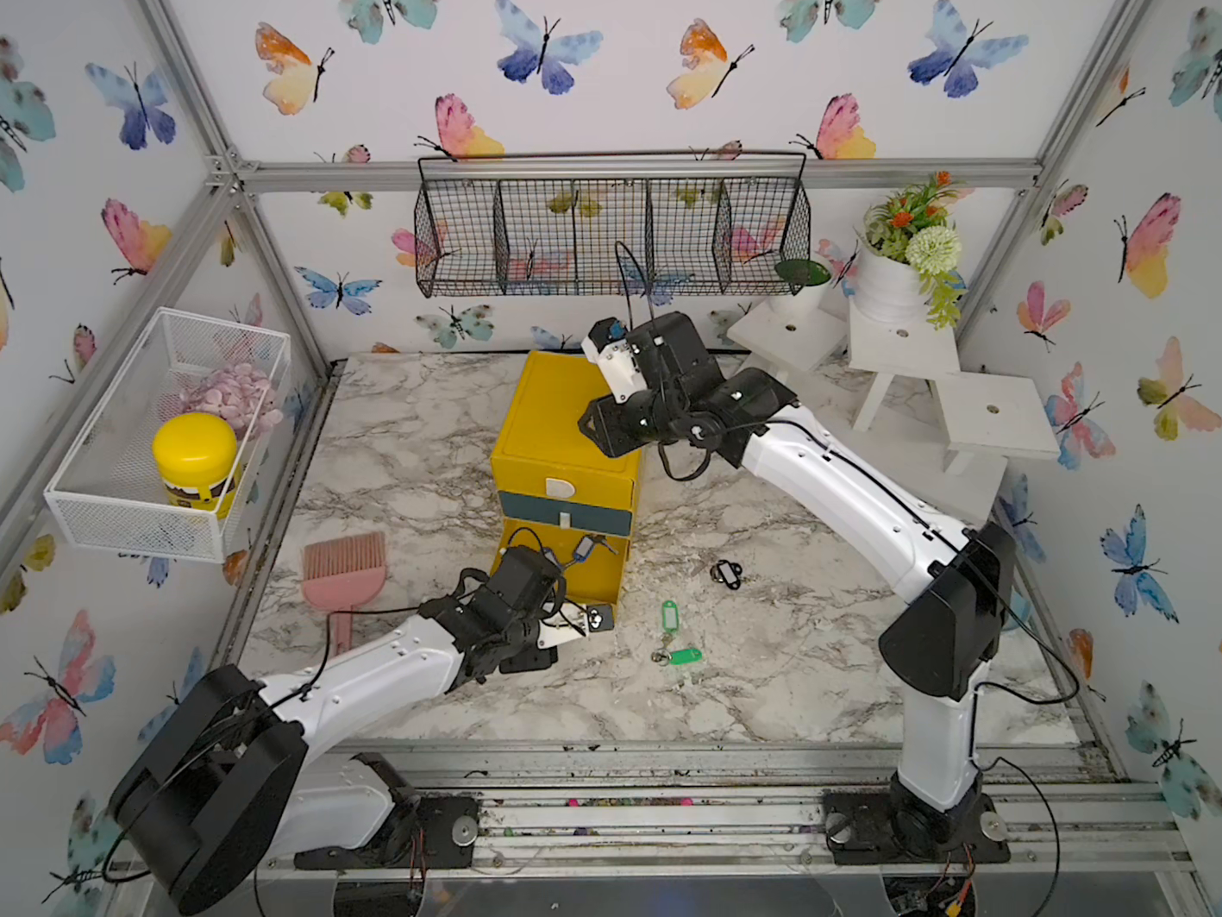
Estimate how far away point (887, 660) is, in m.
0.545
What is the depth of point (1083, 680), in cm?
90.5
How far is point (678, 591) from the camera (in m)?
0.949
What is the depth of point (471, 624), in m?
0.650
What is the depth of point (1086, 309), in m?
0.935
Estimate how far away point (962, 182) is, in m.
0.858
